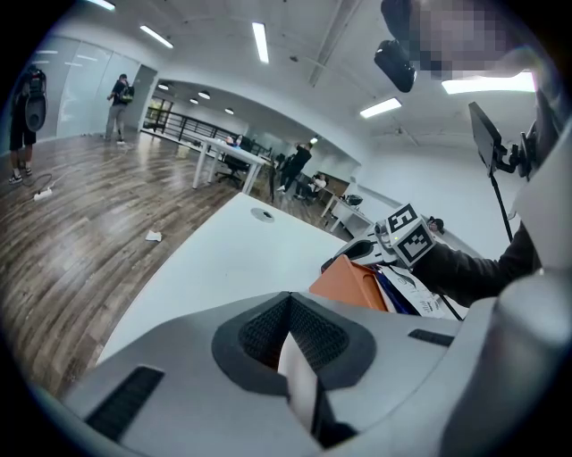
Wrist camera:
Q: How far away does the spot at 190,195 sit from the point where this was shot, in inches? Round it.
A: 61
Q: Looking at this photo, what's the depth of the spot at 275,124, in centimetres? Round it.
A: 438
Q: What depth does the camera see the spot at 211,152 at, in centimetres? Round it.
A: 365
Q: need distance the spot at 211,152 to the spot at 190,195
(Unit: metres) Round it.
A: 3.08
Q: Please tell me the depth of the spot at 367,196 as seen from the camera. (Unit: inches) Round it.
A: 143
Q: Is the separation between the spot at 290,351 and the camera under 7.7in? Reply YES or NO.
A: YES
